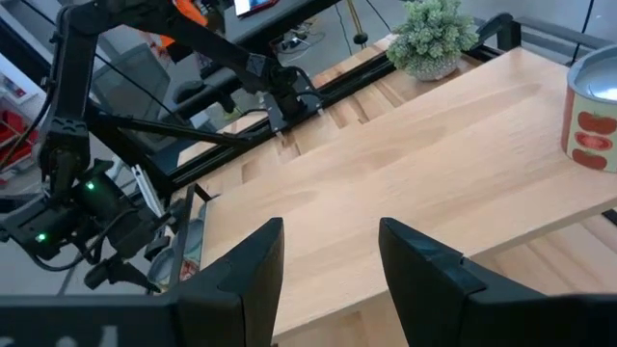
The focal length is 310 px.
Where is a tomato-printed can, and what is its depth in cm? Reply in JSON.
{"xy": [590, 112], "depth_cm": 18.9}
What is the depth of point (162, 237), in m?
0.653
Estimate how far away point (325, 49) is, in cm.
289.0
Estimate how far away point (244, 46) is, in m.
0.975
